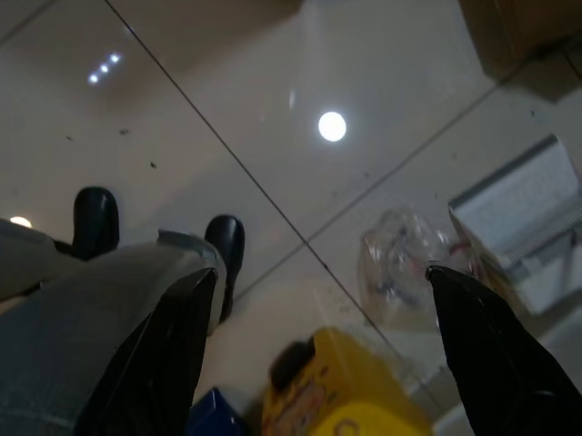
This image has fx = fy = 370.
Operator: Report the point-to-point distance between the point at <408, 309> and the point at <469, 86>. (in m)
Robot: 0.390 m
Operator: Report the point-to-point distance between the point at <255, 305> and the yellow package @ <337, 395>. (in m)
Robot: 0.259 m
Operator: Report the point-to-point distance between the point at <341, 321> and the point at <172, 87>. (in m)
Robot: 0.491 m
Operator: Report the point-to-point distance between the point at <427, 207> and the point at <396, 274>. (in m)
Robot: 0.128 m
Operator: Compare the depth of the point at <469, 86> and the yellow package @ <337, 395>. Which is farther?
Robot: The point at <469, 86>
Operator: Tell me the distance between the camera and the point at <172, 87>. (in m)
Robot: 0.605 m
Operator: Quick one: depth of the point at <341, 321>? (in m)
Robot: 0.651 m
